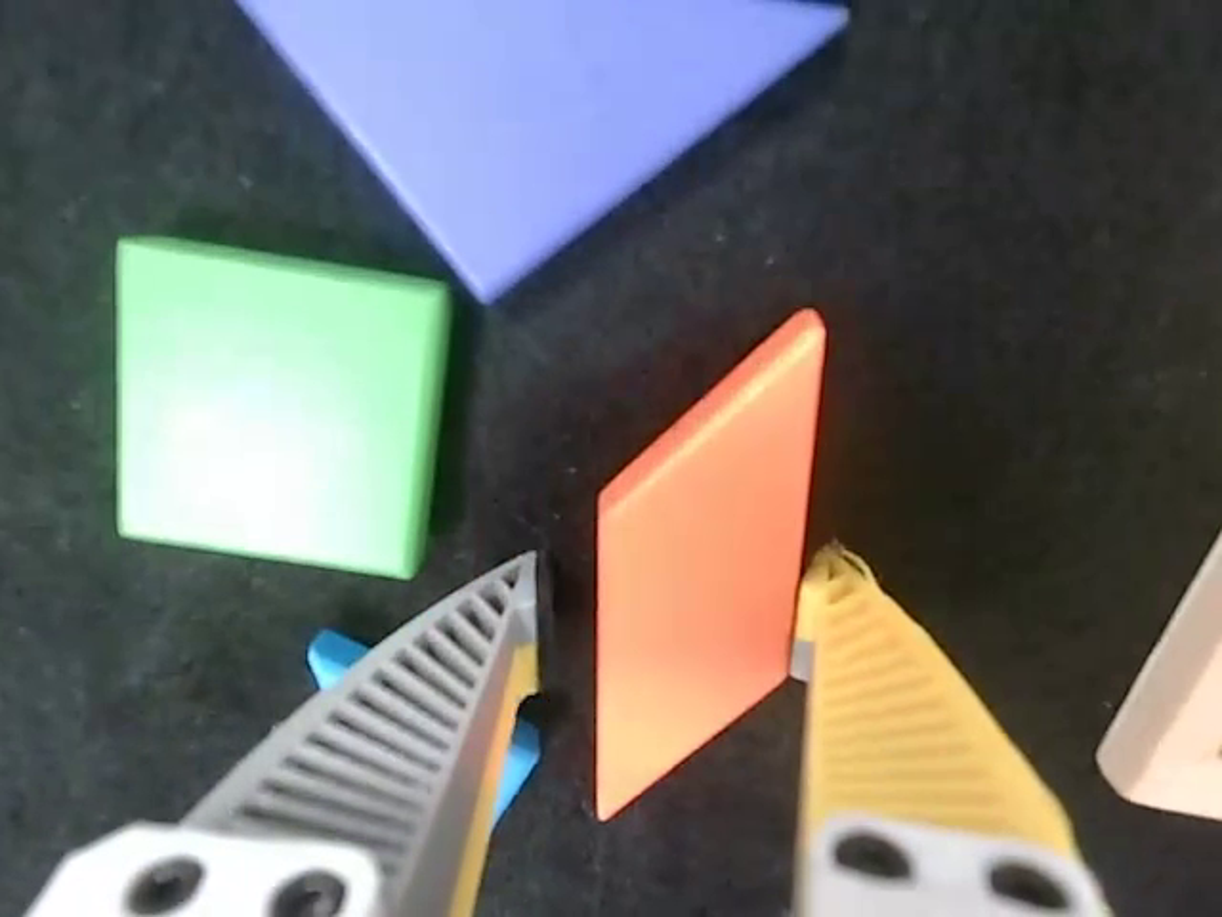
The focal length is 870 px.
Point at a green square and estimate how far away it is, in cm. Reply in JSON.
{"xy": [277, 405], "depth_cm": 9.5}
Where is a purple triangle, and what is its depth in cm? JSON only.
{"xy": [526, 115], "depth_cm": 8.8}
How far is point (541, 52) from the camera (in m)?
0.086
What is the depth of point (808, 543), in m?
0.114
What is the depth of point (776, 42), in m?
0.086
